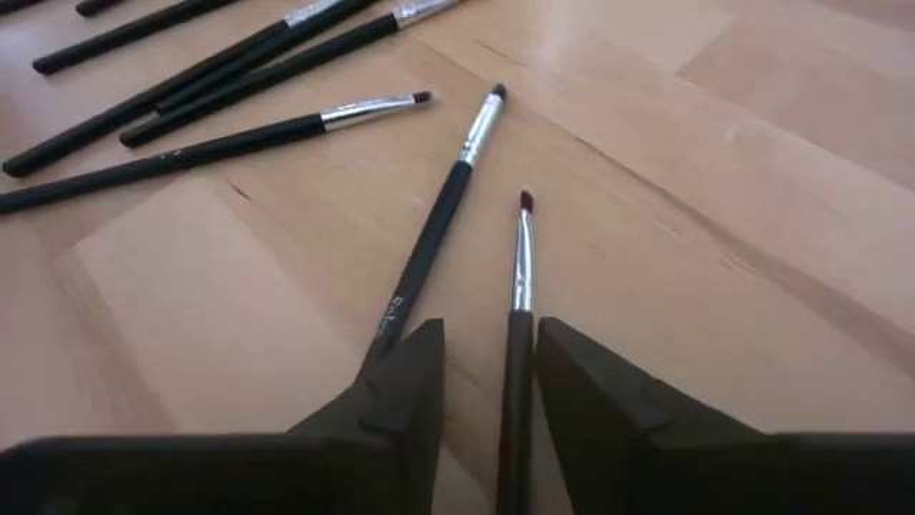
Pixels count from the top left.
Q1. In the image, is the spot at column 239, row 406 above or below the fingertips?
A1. The spot at column 239, row 406 appears below the fingertips in the image.

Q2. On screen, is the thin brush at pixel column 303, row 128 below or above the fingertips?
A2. The thin brush at pixel column 303, row 128 appears above the fingertips in the image.

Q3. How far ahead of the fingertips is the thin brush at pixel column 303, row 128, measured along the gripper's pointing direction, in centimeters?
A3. About 3.7 cm, forward only.

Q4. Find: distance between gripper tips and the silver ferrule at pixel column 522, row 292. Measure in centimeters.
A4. 1.4 cm, roughly.

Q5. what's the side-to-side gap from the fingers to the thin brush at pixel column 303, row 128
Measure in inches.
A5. Roughly 2.0 in to the left.

